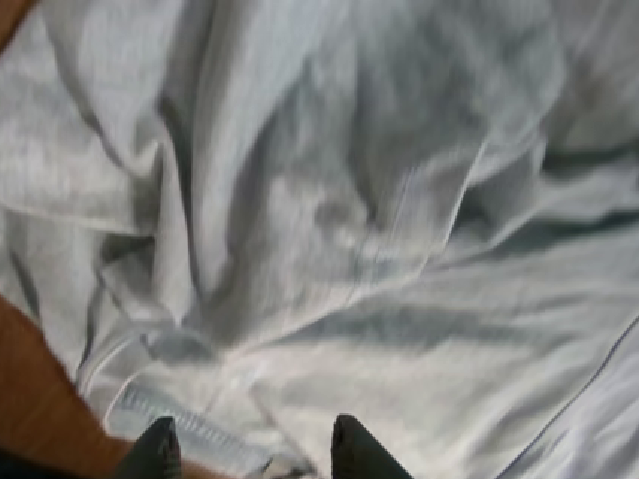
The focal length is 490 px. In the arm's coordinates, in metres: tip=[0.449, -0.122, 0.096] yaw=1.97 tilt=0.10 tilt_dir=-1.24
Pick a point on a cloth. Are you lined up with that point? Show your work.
Cloth: pixel (315, 211)
Where the gripper would land: (276, 296)
Offset right in the picture: about 0.010 m
Offset up in the picture: about 0.026 m
Picture right, in the arm's axes = (cos(yaw), sin(yaw)) = (cos(1.97), sin(1.97)) = (-0.389, 0.921)
Picture up, in the arm's axes = (-sin(yaw), cos(yaw)) = (-0.921, -0.389)
Move = offset right * picture right + offset up * picture up = 0.010 * (-0.389, 0.921) + 0.026 * (-0.921, -0.389) = (-0.028, -0.001) m
Target = tip + move = (0.449, -0.122) + (-0.028, -0.001) = (0.421, -0.123) m
Distance to move = sqrt((-0.028)^2 + (-0.001)^2) = 0.028 m
Lined up (within 0.02 m)? 0.028 >= 0.02, so no
